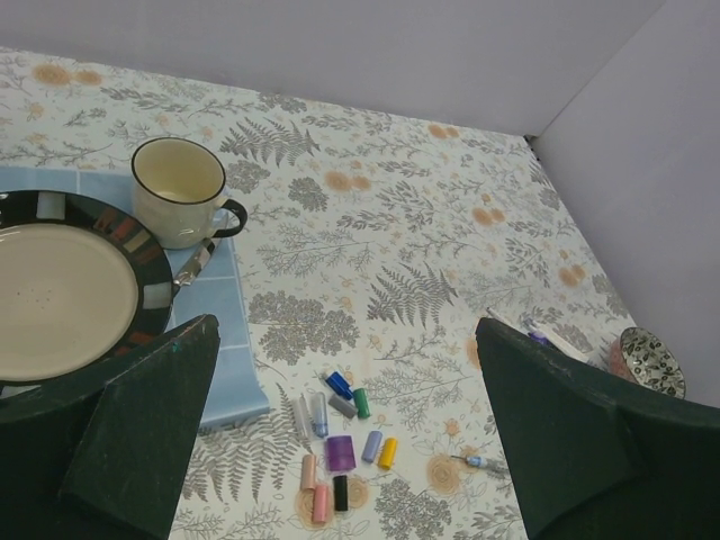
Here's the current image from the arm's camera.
Q: Please tell me whether the spot at 132,474 or the spot at 399,431 is farther from the camera.
A: The spot at 399,431.
Q: Say which is more distant from the camera: the spot at 539,61 or the dark-rimmed plate at pixel 136,241.
A: The spot at 539,61.
Q: closer to camera: the spot at 235,302 or the spot at 129,458?
A: The spot at 129,458.
Q: Give me the depth of the spot at 551,225. (Unit: inches)
A: 32.3 inches.
Q: Quick one: depth of the spot at 594,519 in inches?
A: 3.1 inches.
